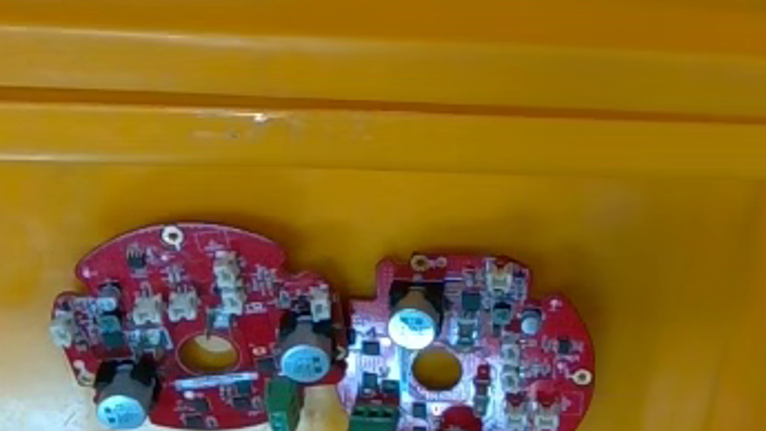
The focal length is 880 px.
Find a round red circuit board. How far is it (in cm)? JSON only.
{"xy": [520, 369], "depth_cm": 29.6}
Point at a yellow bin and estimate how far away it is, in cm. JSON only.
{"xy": [744, 329], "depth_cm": 30.1}
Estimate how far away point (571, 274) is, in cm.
29.7
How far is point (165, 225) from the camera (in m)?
0.27
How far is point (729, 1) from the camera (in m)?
0.25
